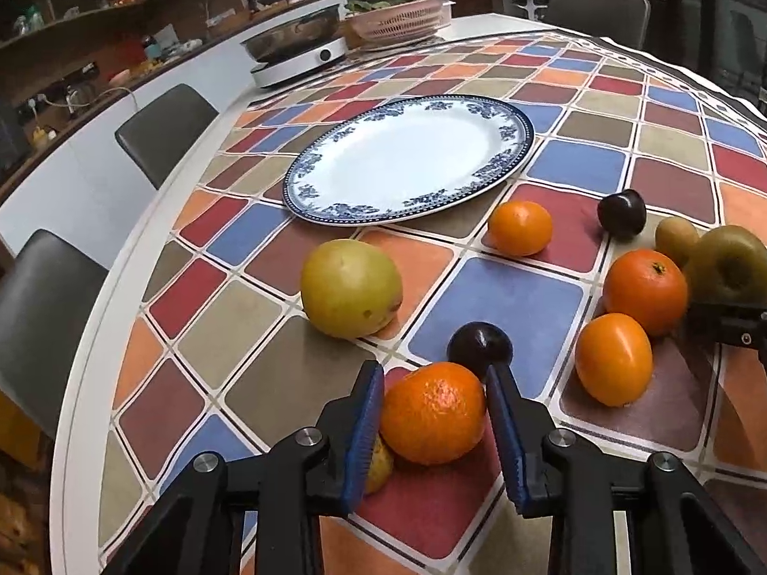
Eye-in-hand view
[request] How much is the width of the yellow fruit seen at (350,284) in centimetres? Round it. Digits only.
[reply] 5
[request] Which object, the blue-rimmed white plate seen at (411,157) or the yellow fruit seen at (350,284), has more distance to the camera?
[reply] blue-rimmed white plate
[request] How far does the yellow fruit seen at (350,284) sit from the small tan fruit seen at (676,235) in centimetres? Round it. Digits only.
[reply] 16
